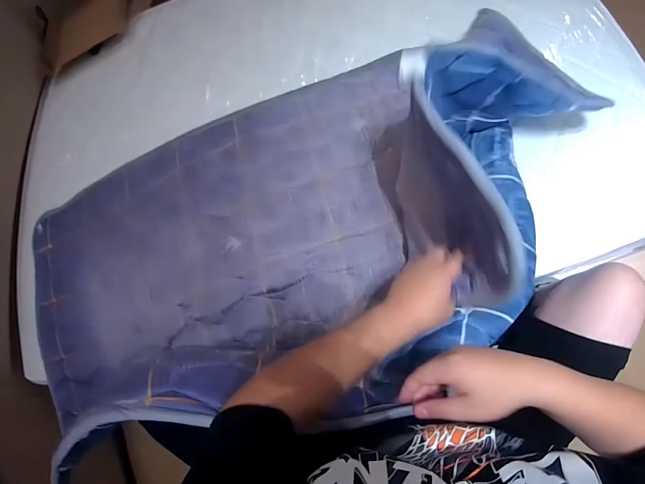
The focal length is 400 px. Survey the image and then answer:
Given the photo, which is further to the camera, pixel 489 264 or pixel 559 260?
pixel 559 260

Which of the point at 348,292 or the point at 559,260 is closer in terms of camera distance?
the point at 348,292

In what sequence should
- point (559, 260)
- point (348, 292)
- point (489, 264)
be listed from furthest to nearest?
point (559, 260), point (348, 292), point (489, 264)

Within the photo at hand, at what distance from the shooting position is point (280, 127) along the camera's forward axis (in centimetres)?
82.9

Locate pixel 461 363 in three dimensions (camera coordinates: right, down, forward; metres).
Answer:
(0.126, 0.116, 0.340)

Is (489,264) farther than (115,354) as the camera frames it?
No

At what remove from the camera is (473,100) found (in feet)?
2.064

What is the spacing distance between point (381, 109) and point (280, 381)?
2.058 feet

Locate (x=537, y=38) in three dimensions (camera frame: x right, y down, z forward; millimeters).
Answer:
(547, -536, 823)

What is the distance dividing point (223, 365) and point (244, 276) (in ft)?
0.814

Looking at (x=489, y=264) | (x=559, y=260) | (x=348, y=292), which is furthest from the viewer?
(x=559, y=260)

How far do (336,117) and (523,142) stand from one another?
0.421m

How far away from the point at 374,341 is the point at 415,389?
3.04 inches

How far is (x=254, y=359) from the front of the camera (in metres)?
0.601

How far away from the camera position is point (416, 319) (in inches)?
17.49

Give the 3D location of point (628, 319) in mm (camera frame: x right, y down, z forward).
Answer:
(399, 114, 403)

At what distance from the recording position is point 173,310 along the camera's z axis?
781 millimetres

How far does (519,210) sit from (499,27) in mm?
401

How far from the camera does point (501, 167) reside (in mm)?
681

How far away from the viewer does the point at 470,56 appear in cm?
51.4

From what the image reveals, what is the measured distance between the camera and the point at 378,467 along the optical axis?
0.928ft

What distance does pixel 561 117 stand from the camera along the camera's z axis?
2.437 feet

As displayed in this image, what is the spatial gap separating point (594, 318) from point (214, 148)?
80.5 cm
